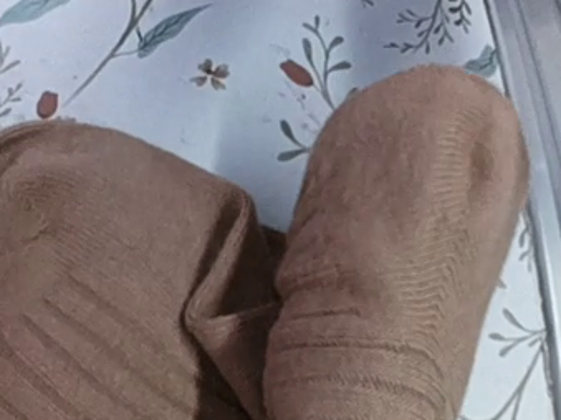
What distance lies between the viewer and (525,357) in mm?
137

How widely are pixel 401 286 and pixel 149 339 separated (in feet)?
0.154

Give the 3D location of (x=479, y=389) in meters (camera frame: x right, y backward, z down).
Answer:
(0.048, -0.129, 0.045)

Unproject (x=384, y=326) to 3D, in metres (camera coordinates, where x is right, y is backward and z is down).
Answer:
(0.015, -0.081, 0.017)

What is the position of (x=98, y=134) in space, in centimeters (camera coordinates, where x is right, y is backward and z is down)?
(-3.9, -11.6, -1.6)

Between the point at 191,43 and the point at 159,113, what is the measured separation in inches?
1.04

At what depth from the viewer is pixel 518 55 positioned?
0.651ft

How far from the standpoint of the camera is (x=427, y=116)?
0.092 meters

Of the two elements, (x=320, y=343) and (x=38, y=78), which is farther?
(x=38, y=78)

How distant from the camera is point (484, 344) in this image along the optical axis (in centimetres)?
13.5

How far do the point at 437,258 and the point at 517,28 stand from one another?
162mm

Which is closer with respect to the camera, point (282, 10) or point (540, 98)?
point (282, 10)

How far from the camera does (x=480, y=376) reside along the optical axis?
0.131 meters

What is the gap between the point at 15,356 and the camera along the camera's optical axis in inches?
3.42

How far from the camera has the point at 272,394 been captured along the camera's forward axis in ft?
0.281

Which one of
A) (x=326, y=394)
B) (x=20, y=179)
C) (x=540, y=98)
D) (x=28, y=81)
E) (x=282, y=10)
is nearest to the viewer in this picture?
(x=326, y=394)

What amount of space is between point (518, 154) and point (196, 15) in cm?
10.2

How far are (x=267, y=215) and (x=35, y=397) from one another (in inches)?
2.70

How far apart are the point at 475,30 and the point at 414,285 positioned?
0.149 m

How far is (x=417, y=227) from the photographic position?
8.7cm

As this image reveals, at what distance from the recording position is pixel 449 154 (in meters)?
0.091

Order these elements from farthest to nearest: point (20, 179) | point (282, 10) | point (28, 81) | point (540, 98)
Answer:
point (540, 98) → point (282, 10) → point (28, 81) → point (20, 179)
